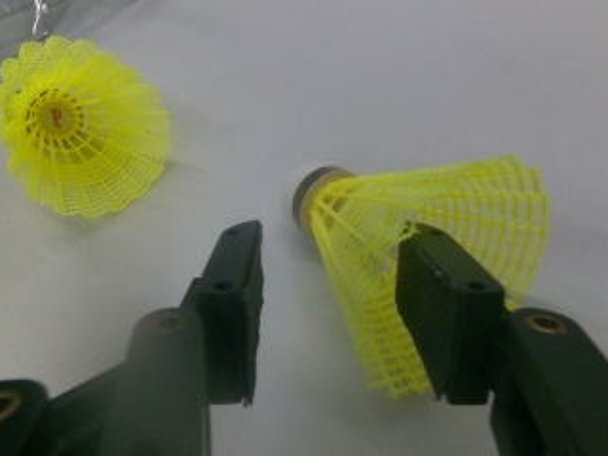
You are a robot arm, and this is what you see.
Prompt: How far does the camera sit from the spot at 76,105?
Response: 195 millimeters

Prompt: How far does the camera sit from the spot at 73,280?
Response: 163 millimeters

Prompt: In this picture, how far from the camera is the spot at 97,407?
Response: 60 millimeters

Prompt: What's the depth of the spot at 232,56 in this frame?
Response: 247 millimeters

